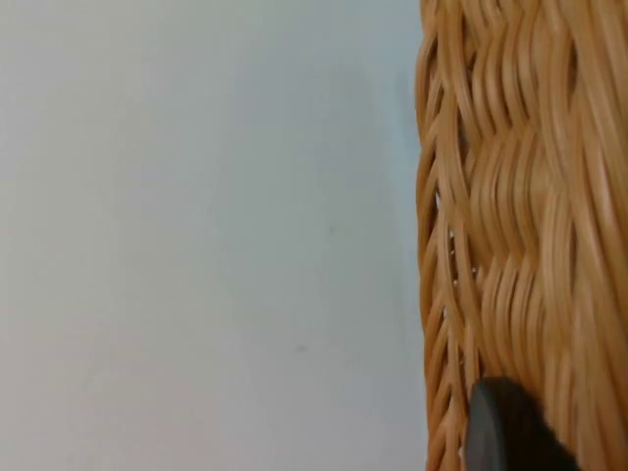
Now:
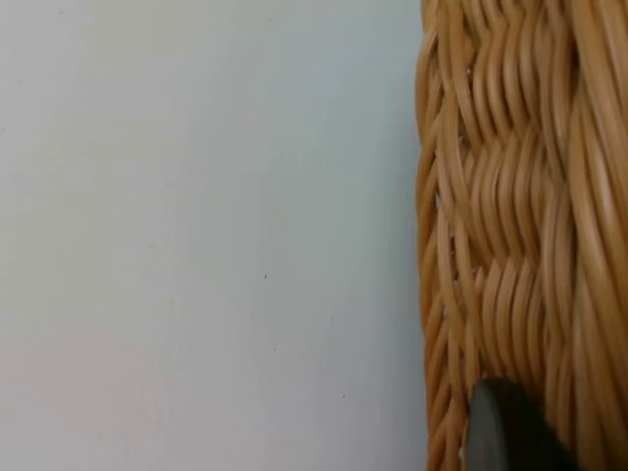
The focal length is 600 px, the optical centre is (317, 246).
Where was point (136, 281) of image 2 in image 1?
out of view
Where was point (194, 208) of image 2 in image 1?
out of view
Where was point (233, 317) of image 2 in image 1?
out of view
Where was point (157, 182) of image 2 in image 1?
out of view
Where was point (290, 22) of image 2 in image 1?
[64, 237]
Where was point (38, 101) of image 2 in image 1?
out of view
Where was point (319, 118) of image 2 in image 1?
[103, 321]
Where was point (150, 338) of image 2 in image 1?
out of view
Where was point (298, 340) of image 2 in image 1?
out of view
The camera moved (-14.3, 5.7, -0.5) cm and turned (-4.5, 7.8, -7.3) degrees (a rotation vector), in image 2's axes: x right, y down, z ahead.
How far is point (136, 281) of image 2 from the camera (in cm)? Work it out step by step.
Same point in image 1: out of view, so can't triangulate
Estimated depth ≈ 22.6 cm
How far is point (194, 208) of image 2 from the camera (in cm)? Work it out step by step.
Same point in image 1: out of view, so can't triangulate
Estimated depth ≈ 24.1 cm
